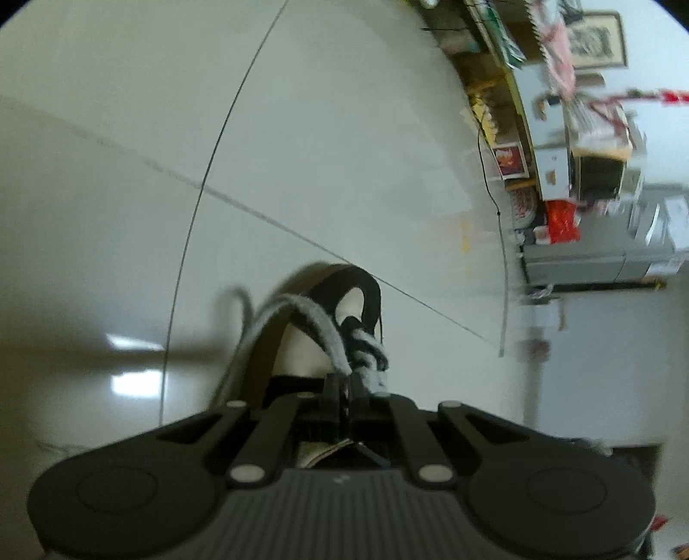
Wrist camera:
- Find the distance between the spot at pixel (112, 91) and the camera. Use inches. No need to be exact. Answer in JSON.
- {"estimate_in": 5}
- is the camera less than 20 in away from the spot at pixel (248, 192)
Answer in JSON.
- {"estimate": true}
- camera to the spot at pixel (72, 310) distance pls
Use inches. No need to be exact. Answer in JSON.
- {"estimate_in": 5}
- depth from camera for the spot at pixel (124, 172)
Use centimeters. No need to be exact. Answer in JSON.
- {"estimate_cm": 15}
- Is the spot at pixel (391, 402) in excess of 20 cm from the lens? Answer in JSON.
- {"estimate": false}
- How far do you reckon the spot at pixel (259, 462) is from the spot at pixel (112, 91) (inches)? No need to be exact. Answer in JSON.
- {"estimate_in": 9}
